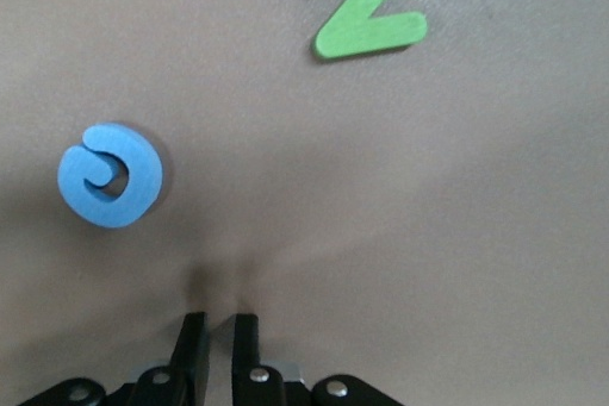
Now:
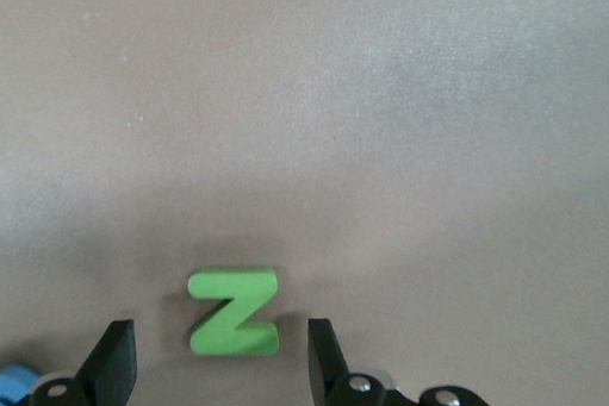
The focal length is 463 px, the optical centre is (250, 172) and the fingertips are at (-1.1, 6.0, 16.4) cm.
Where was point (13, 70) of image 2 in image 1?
out of view
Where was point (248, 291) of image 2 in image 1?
out of view
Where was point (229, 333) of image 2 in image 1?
[363, 23]
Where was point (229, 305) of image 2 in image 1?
out of view
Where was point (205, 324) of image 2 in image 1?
[332, 18]
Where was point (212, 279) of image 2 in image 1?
out of view
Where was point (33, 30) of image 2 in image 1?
out of view
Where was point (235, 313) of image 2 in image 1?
out of view
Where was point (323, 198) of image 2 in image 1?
out of view
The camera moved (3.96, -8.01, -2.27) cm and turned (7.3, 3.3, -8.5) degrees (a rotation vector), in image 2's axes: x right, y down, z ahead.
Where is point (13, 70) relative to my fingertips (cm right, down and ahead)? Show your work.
Same point in image 1: out of view, so can't triangulate
Depth by eye ≈ 17.0 cm
Right of the camera = (x - centre x) * depth / focal length = (13 - 250) * 17.0 / 463 = -8.7 cm
Down from the camera = (y - centre y) * depth / focal length = (70 - 172) * 17.0 / 463 = -3.7 cm
From the fingertips = (right, down, depth) - fingertips = (-8.7, -3.7, 17.0) - (-1.1, 6.0, 16.4) = (-7.6, -9.7, 0.6) cm
Between the fingers? no
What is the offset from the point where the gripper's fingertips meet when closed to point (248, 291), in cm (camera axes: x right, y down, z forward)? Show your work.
Same point in image 1: out of view, so can't triangulate
Depth by eye ≈ 16.1 cm
Right of the camera = (x - centre x) * depth / focal length = (248 - 250) * 16.1 / 463 = -0.1 cm
Down from the camera = (y - centre y) * depth / focal length = (291 - 172) * 16.1 / 463 = 4.1 cm
From the fingertips = (right, down, depth) - fingertips = (-0.1, 4.1, 16.1) - (-1.1, 6.0, 16.4) = (1.0, -1.9, -0.3) cm
Between the fingers? no
